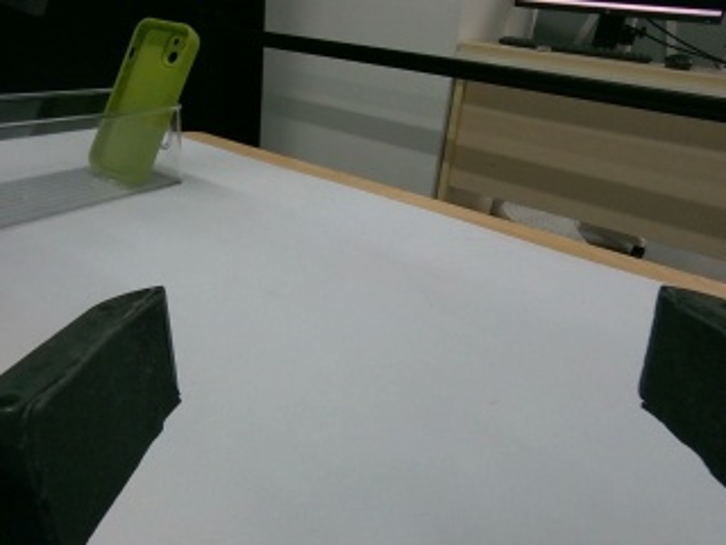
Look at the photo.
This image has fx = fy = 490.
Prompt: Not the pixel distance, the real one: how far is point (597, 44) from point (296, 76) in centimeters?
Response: Just about 103 cm.

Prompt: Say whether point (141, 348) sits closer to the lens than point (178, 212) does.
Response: yes

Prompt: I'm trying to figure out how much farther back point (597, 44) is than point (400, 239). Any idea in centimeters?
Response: About 124 cm further away.

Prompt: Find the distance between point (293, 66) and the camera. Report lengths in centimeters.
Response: 170 cm.

